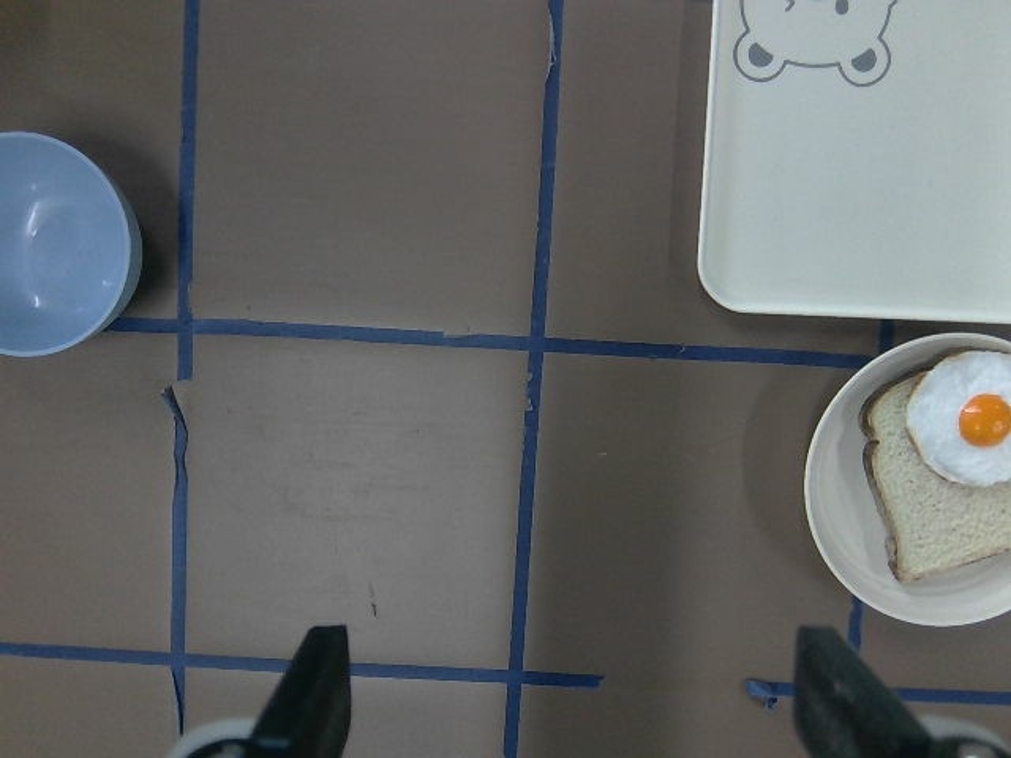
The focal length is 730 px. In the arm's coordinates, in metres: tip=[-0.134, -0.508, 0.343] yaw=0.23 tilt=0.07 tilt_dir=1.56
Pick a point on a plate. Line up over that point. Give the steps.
Plate: pixel (847, 528)
Spot straight below the gripper: (523, 444)
Gap right in the image ≈ 0.224 m
Gap up in the image ≈ -0.062 m
Image right, in the arm's axes = (cos(yaw), sin(yaw)) = (cos(0.23), sin(0.23)) = (0.974, 0.228)
Image up, in the arm's axes = (-sin(yaw), cos(yaw)) = (-0.228, 0.974)
Move = gap right · image right + gap up · image up = 0.224 · (0.974, 0.228) + (-0.062) · (-0.228, 0.974) = (0.232, -0.009) m
Goal = tip + move = (-0.134, -0.508) + (0.232, -0.009) = (0.098, -0.517) m
Length of the move = √(0.232² + (-0.009)²) = 0.232 m
Already lined up (within 0.02 m)? 0.232 ≥ 0.02, so no
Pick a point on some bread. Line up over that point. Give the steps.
Bread: pixel (945, 525)
Spot straight below the gripper: (523, 444)
Gap right in the image ≈ 0.284 m
Gap up in the image ≈ -0.057 m
Image right, in the arm's axes = (cos(yaw), sin(yaw)) = (cos(0.23), sin(0.23)) = (0.974, 0.228)
Image up, in the arm's axes = (-sin(yaw), cos(yaw)) = (-0.228, 0.974)
Move = gap right · image right + gap up · image up = 0.284 · (0.974, 0.228) + (-0.057) · (-0.228, 0.974) = (0.290, 0.009) m
Goal = tip + move = (-0.134, -0.508) + (0.290, 0.009) = (0.156, -0.499) m
Length of the move = √(0.290² + 0.009²) = 0.290 m
Already lined up (within 0.02 m)? 0.290 ≥ 0.02, so no
